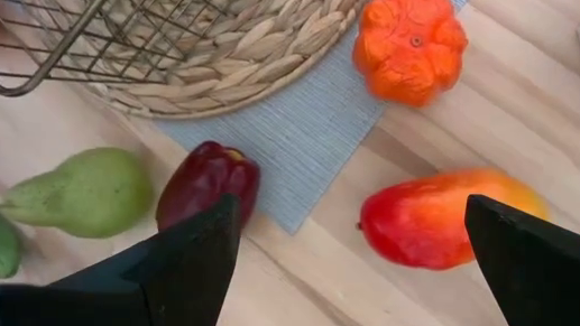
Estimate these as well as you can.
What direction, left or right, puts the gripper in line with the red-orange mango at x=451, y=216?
Right, as far as I can tell.

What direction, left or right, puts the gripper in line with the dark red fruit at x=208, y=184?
Left, as far as I can tell.

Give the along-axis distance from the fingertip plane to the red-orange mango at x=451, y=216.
100 millimetres forward.

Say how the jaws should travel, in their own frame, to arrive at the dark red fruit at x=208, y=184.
It's 92 millimetres left, 58 millimetres down and 132 millimetres forward.

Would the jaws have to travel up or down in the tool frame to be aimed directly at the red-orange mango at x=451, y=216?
Shift down.

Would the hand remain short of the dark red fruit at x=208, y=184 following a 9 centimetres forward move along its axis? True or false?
True

